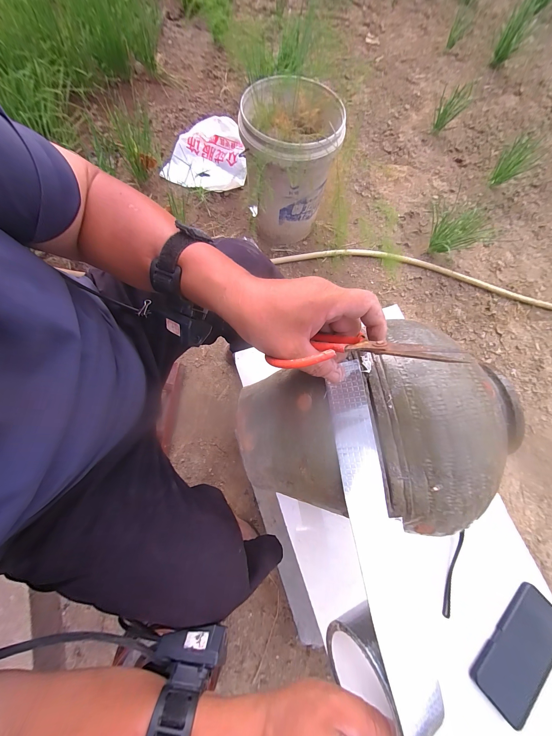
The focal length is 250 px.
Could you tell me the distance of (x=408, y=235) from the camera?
3.413 feet

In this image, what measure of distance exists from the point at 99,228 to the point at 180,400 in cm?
61.2

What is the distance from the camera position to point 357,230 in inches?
40.81

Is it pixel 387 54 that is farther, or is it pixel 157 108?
pixel 387 54

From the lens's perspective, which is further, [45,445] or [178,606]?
[178,606]

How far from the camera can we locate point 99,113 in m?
1.022

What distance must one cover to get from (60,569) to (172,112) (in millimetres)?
1709

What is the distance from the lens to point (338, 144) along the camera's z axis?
696mm

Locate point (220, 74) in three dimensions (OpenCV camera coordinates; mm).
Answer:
(-280, -1495, 1257)

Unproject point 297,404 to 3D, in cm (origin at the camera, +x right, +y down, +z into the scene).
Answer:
(2.4, 4.0, 26.8)

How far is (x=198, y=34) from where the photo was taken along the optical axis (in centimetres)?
137.9

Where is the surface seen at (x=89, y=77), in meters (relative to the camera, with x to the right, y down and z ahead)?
(-0.787, -1.224, 1.042)

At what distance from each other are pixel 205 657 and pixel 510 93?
2.407 m

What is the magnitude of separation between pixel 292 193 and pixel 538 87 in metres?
1.715

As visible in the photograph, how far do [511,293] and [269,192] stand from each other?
1.019m

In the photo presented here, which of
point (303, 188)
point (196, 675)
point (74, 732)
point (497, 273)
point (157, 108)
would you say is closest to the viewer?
point (74, 732)

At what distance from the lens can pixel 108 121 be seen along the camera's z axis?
102.6 cm

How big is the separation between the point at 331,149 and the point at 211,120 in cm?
73.0

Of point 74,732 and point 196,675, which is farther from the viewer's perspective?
point 196,675

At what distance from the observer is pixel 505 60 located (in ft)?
4.226

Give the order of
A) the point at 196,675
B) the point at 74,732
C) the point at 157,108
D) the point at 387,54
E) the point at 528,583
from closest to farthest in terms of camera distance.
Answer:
the point at 74,732 < the point at 196,675 < the point at 528,583 < the point at 157,108 < the point at 387,54

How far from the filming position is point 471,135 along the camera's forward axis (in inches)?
47.11

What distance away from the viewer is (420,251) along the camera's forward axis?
100.5 cm
